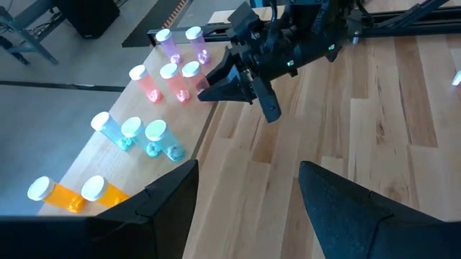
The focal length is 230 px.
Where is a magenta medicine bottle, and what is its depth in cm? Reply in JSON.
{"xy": [163, 36], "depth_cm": 40.0}
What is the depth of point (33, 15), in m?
2.73
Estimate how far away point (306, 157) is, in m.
0.43
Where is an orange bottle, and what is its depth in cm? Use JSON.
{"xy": [47, 191], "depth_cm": 25.9}
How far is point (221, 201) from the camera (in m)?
0.42
